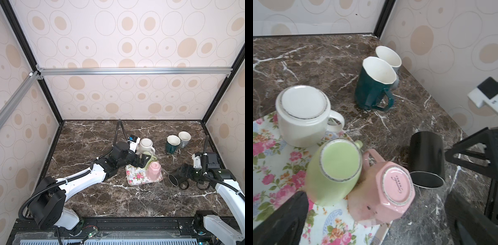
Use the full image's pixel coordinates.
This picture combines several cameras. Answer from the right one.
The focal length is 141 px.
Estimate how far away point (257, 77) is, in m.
0.316
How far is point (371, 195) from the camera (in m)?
0.193
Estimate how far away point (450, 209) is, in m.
0.090
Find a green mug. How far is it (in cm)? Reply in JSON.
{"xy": [333, 167], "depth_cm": 17.9}
